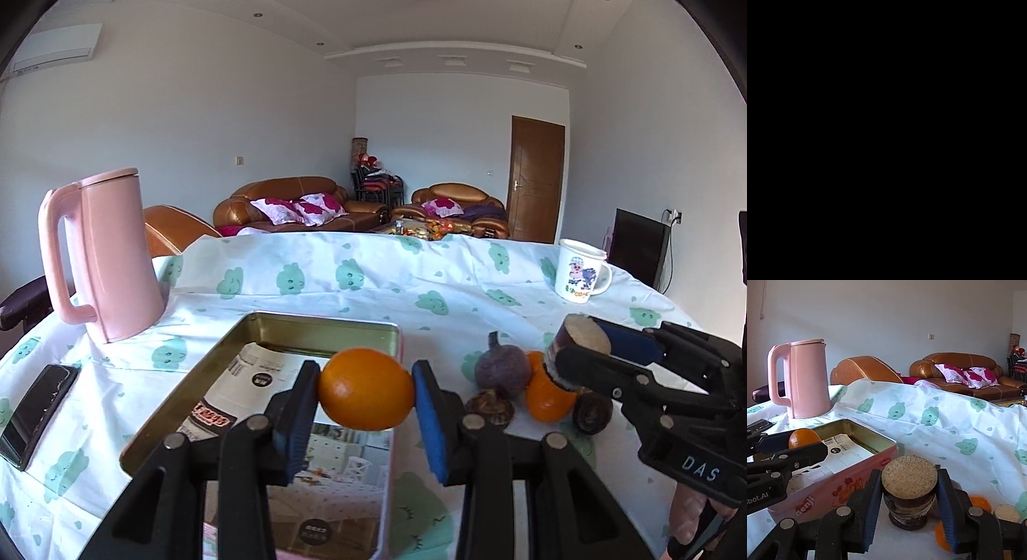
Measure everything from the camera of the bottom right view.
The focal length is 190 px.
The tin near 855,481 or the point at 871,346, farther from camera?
point at 871,346

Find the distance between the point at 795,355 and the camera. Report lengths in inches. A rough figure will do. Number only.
18

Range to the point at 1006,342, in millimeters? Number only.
3576

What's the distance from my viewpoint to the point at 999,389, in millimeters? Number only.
2564

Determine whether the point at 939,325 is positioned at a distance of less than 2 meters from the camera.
No.

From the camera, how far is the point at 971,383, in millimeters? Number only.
2479

